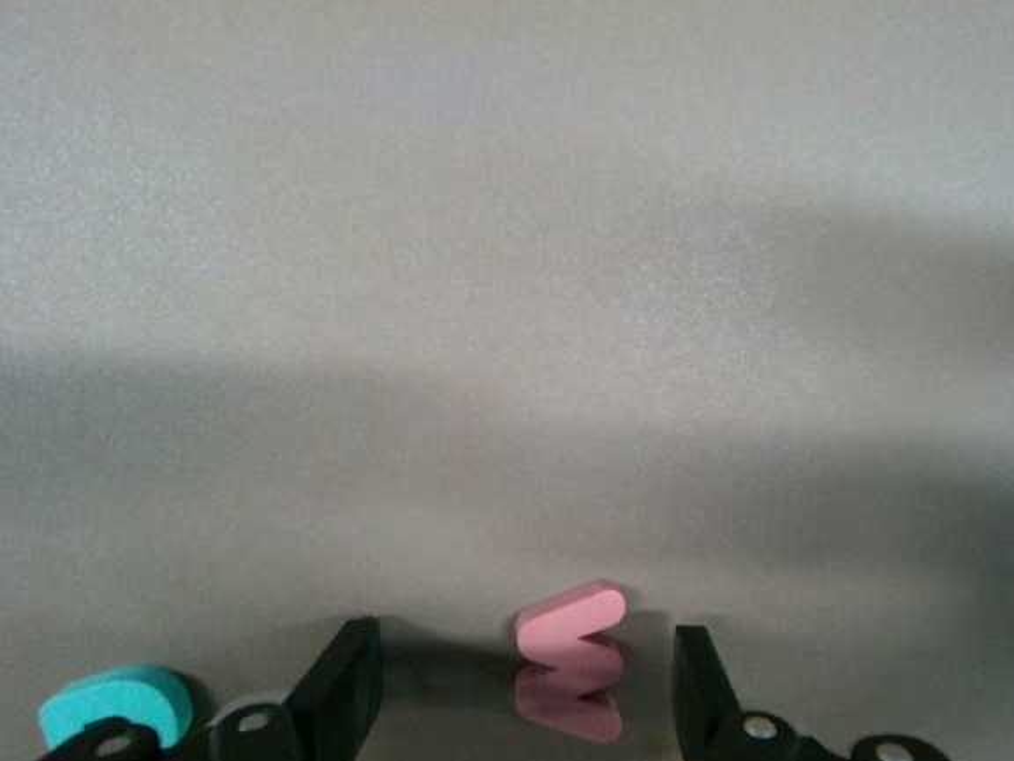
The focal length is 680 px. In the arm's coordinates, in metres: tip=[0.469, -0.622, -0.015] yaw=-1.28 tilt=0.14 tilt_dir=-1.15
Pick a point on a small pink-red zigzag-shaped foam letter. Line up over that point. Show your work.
Small pink-red zigzag-shaped foam letter: at (571, 622)
Spot straight below the gripper: (526, 672)
Gap right in the image ≈ 0.009 m
Gap up in the image ≈ 0.017 m
Image right, in the arm's axes = (cos(yaw), sin(yaw)) = (cos(-1.28), sin(-1.28)) = (0.287, -0.958)
Image up, in the arm's axes = (-sin(yaw), cos(yaw)) = (0.958, 0.287)
Move = gap right × image right + gap up × image up = 0.009 × (0.287, -0.958) + 0.017 × (0.958, 0.287) = (0.019, -0.004) m
Goal = tip + move = (0.469, -0.622) + (0.019, -0.004) = (0.488, -0.626) m
Length of the move = √(0.019² + (-0.004)²) = 0.019 m
Already lined up (within 0.02 m)? 0.019 < 0.02, so yes
